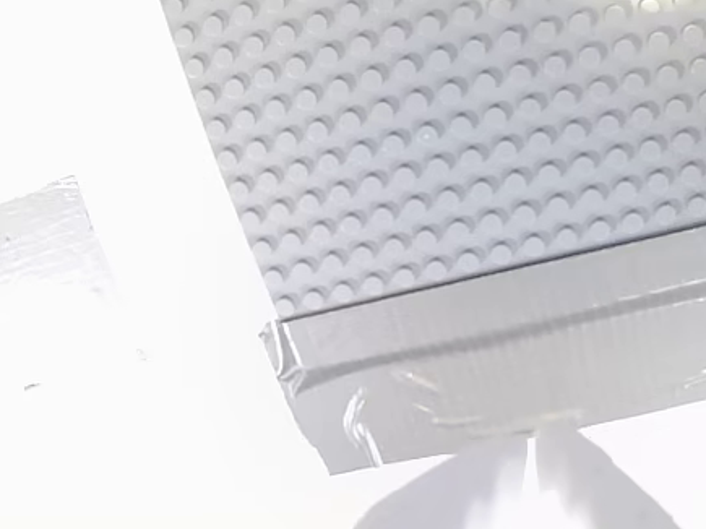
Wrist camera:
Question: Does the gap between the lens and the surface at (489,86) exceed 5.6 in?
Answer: Yep.

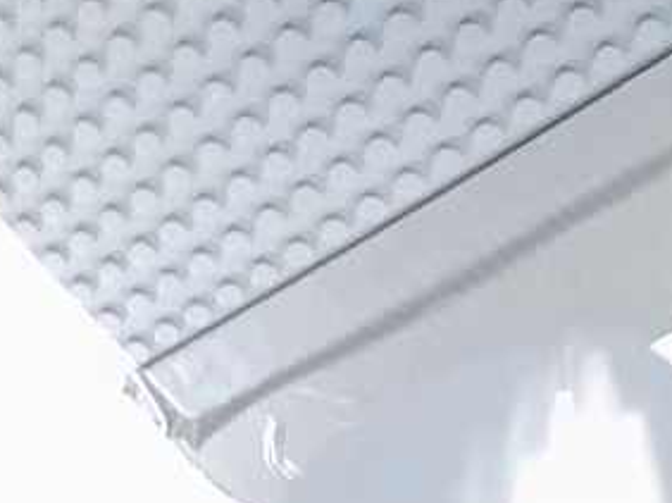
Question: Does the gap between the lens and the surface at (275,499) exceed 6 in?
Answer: Yep.

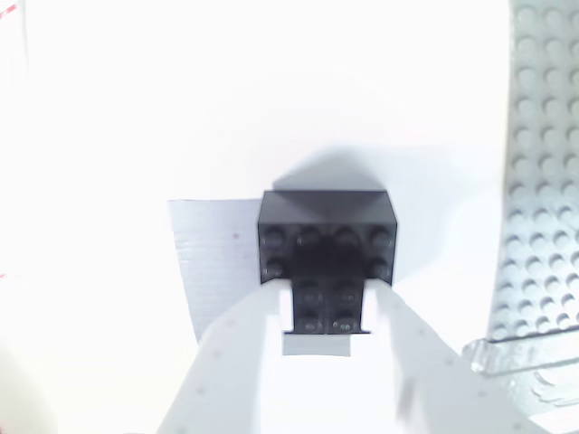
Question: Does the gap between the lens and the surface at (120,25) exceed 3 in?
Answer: Yep.

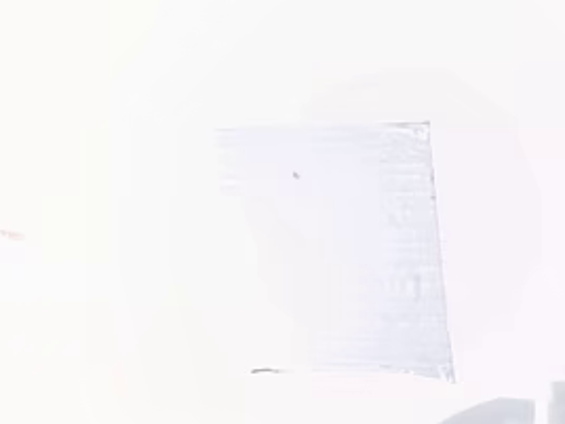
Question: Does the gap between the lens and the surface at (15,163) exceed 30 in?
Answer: Nope.

